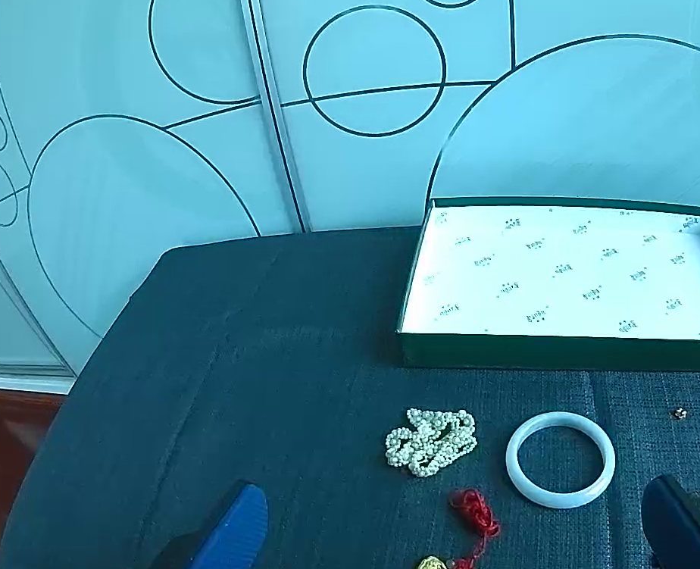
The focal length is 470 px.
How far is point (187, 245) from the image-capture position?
23.88 inches

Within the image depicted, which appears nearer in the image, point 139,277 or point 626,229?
point 626,229

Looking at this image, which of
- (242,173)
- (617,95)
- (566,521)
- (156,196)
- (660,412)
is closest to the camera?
(566,521)

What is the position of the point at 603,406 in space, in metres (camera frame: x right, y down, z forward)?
(0.171, 0.081, 0.274)

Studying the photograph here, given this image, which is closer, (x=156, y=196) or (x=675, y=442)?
(x=675, y=442)

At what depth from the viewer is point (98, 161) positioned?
23.40 inches

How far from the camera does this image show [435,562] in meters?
0.22

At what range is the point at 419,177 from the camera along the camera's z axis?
20.38 inches

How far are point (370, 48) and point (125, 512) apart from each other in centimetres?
47.2

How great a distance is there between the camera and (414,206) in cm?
54.1

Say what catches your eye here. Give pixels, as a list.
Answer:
- pearl strand [431, 441]
- white bangle [561, 470]

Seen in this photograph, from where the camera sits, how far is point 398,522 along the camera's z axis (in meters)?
0.25

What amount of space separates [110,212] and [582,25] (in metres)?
0.66

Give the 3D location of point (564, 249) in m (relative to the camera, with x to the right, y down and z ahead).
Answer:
(0.208, -0.039, 0.424)

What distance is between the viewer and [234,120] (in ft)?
1.72

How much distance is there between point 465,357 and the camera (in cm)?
32.4

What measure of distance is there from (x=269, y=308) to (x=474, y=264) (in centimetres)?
20.1

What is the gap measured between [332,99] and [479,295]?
0.27 m
